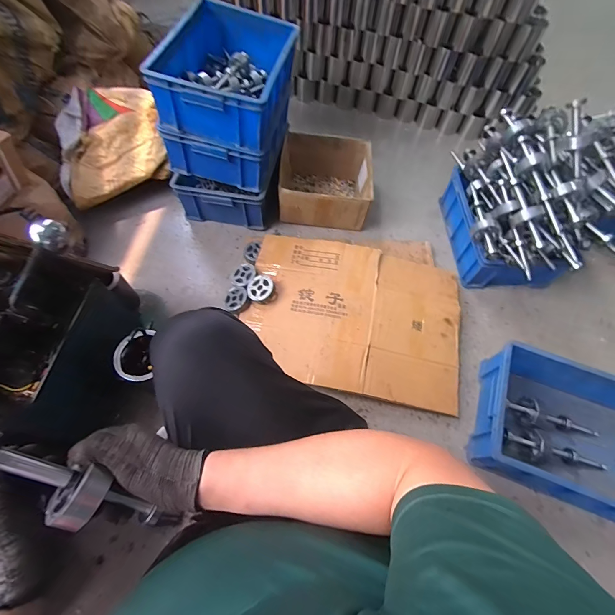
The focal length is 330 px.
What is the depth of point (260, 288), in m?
0.935
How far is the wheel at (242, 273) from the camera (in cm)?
98.8
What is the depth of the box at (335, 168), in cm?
117.8
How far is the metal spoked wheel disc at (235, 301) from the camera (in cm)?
95.0
